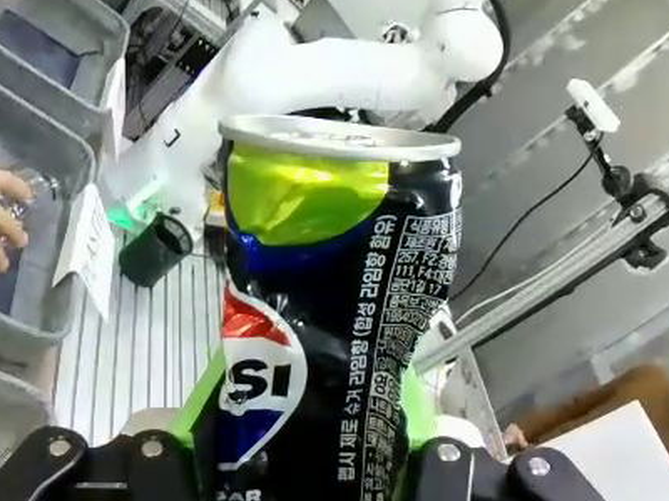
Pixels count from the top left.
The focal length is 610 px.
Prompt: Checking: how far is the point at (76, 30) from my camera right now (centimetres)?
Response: The point at (76, 30) sits about 89.6 centimetres away.

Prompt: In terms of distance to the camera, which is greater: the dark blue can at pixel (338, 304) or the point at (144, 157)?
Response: My answer is the point at (144, 157).

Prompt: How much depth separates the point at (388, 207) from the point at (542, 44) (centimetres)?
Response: The gap is 321.7 centimetres.

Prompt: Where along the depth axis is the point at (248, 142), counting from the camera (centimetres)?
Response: Maybe 10.5 centimetres.

